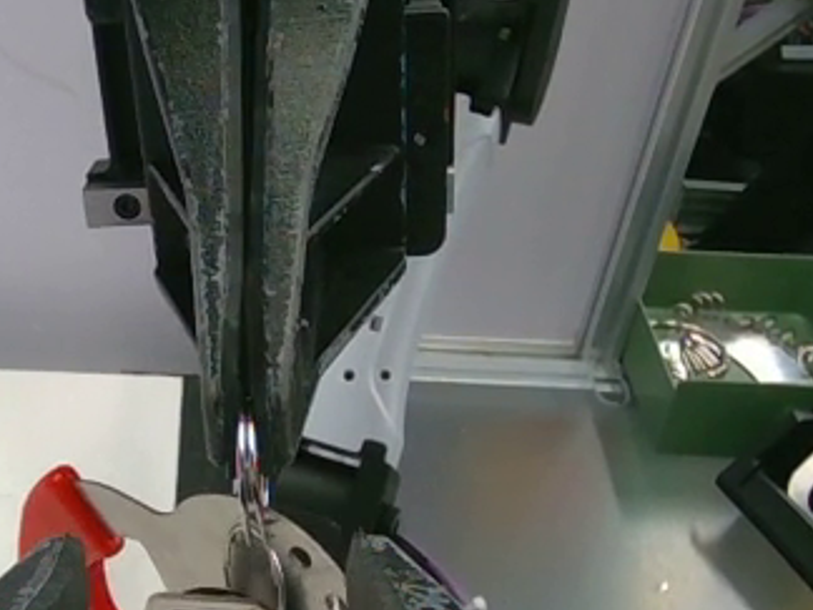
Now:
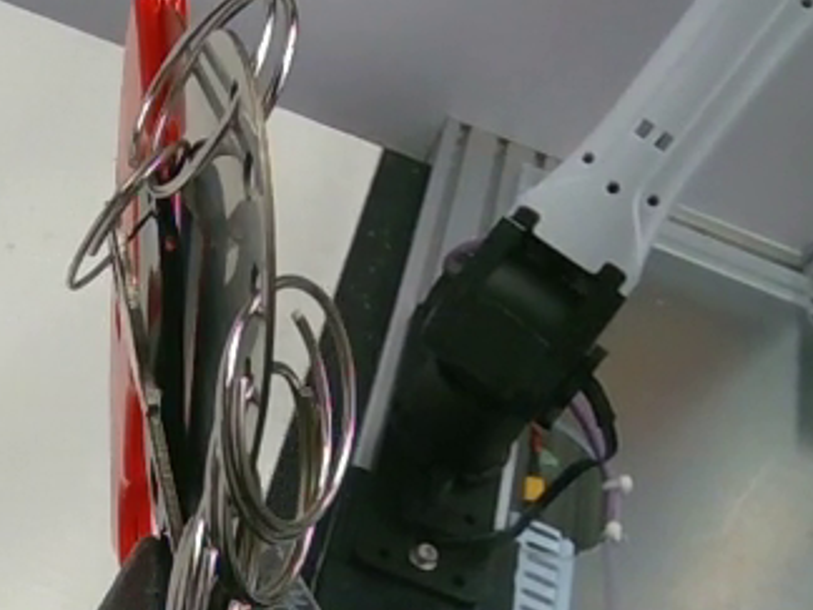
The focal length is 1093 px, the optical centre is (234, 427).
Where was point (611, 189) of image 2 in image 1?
[348, 377]
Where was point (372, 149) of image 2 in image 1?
[172, 381]
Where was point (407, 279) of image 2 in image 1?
hidden
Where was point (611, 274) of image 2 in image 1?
[372, 448]
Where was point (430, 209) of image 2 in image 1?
hidden
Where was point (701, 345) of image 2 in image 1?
[511, 455]
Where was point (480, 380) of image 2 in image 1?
hidden
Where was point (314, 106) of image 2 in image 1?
[115, 360]
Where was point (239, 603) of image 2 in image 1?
on the gripper
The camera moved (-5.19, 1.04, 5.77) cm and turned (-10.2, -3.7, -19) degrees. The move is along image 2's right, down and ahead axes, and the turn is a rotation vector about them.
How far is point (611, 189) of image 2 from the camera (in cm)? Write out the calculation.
Match in image 1: (348, 377)
Lens distortion: small
With the camera's turn undone = (348, 377) rotated by (10.2, 3.7, 19) degrees = (465, 234)
Disparity in x = 465 − 611 = -146 px
Pixels from centre = 465 − 234 = 231 px
Depth = (focal length × move right − pixels from centre × move ahead) / disparity = (1093 × (-5.19) − 231 × 5.77) / (-146) = (-5672.67 − 1332.87) / (-146) = -7005.54 / (-146) = 48.0 cm
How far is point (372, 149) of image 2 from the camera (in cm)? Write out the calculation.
Match in image 1: (172, 381)
Lens distortion: small
With the camera's turn undone = (172, 381) rotated by (10.2, 3.7, 19) degrees = (292, 180)
Disparity in x = 292 − 372 = -80 px
Pixels from centre = 292 − 234 = 58 px
Depth = (focal length × move right − pixels from centre × move ahead) / disparity = (1093 × (-5.19) − 58 × 5.77) / (-80) = (-5672.67 − 334.66) / (-80) = -6007.33 / (-80) = 75.1 cm
